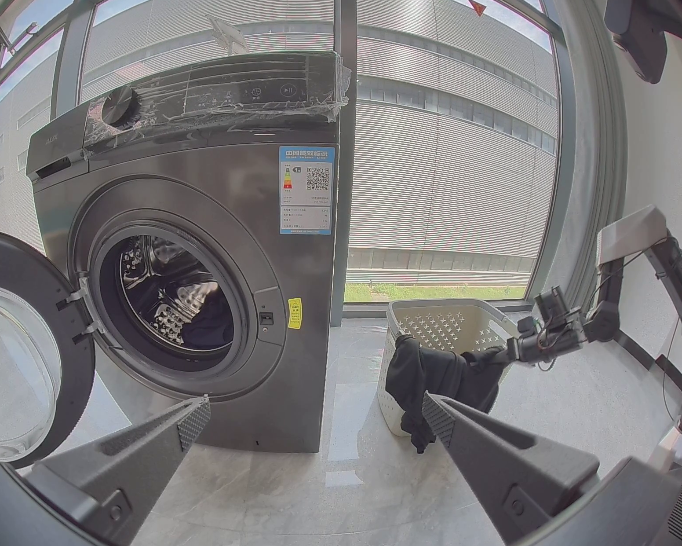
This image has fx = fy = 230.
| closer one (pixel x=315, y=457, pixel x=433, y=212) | pixel x=315, y=457 |
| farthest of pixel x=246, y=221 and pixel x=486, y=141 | pixel x=486, y=141 |
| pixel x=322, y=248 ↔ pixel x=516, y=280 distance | 1722 mm |
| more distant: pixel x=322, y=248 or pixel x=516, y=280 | pixel x=516, y=280 |
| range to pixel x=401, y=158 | 988 mm |
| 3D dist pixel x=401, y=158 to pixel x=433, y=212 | 315 mm |
